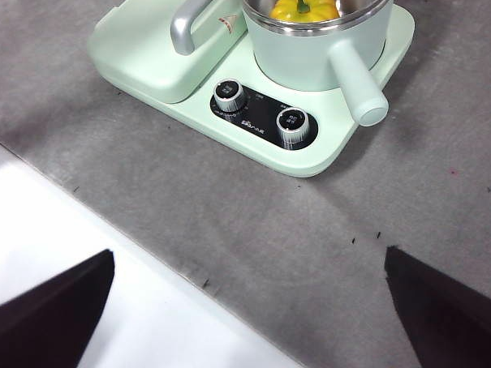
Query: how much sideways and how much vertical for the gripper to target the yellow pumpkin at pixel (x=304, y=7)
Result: 2.3 inches to the right and 3.7 inches up
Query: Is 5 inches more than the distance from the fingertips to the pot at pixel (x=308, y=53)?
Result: no
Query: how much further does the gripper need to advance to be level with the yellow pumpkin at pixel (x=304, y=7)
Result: around 12.9 inches
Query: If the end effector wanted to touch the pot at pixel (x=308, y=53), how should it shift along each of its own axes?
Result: 2.3 inches to the right, 2.0 inches up and 10.6 inches forward
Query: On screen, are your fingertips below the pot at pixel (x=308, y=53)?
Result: yes
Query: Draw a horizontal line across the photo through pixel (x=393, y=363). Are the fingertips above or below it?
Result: above
